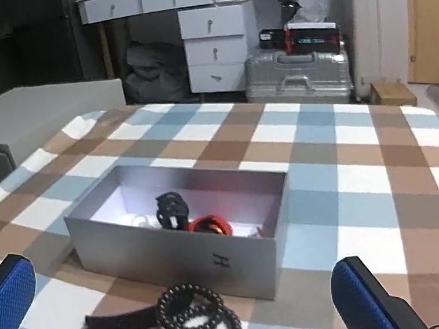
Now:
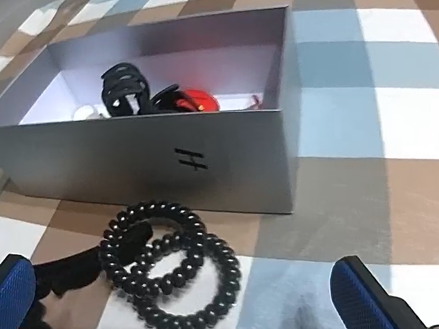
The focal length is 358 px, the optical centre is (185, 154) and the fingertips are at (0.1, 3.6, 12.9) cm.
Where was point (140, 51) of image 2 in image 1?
[184, 186]
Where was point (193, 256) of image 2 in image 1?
[215, 316]
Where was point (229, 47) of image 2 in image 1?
[244, 193]
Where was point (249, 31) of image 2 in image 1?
[259, 184]
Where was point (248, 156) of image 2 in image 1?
[252, 264]
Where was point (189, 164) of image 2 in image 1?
[219, 264]
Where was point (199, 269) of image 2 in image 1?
[218, 324]
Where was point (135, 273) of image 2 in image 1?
[179, 323]
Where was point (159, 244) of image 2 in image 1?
[194, 308]
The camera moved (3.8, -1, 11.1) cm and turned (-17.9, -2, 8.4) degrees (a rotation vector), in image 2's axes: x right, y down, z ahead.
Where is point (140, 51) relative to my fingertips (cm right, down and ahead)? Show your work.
In image 1: (184, 186)
Lens distortion: small
Without the rotation = (184, 186) rotated by (17.9, 2, -8.4) degrees = (193, 72)
Shift in x = 193 - 140 = 53 px
Pixels from centre = 193 - 185 = 8 px
Depth = (focal length · move right - pixels from centre · move ahead) / shift = (358 · 3.8 - 8 · 11.1) / 53 = (1360.4 - 88.8) / 53 = 1271.6 / 53 = 24.0 cm
Right of the camera ≈ -3.1 cm
Down from the camera ≈ -7.2 cm
From the fingertips = (right, down, depth) - fingertips = (-3.1, -7.2, 24.0) - (0.1, 3.6, 12.9) = (-3.2, -10.8, 11.1) cm
Between the fingers? no
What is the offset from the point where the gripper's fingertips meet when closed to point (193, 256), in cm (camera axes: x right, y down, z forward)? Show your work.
In image 1: (215, 316)
Lens distortion: too large to triangulate
Depth by eye ≈ 14.7 cm
Right of the camera = (x - centre x) · depth / focal length = (193 - 185) · 14.7 / 358 = 0.3 cm
Down from the camera = (y - centre y) · depth / focal length = (256 - 154) · 14.7 / 358 = 4.2 cm
From the fingertips = (right, down, depth) - fingertips = (0.3, 4.2, 14.7) - (0.1, 3.6, 12.9) = (0.2, 0.6, 1.8) cm
Between the fingers? no
